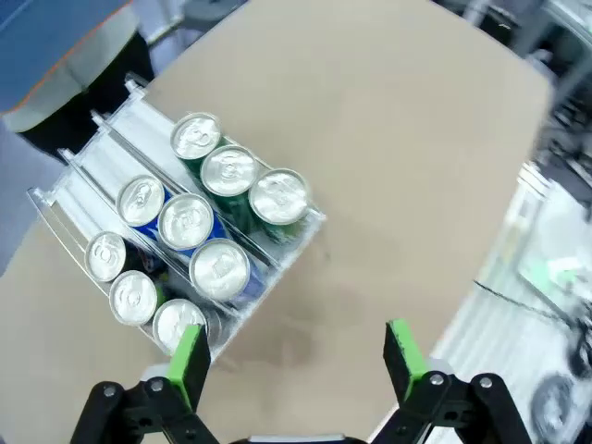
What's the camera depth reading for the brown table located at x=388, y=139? 459mm
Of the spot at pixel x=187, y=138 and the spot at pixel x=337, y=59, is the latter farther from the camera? yes
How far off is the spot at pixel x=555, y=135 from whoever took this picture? 1325mm
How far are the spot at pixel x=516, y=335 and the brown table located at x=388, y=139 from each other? 442mm
